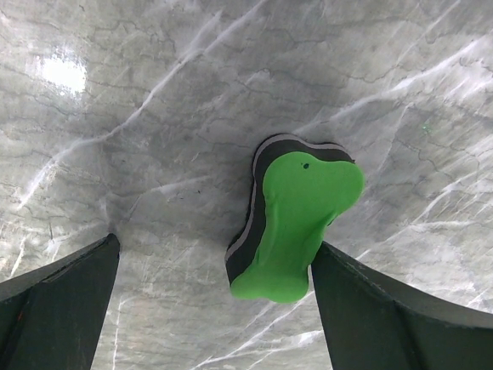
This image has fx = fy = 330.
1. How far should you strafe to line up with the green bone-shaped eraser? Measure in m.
right 0.032 meters
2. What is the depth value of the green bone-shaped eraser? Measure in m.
0.127 meters
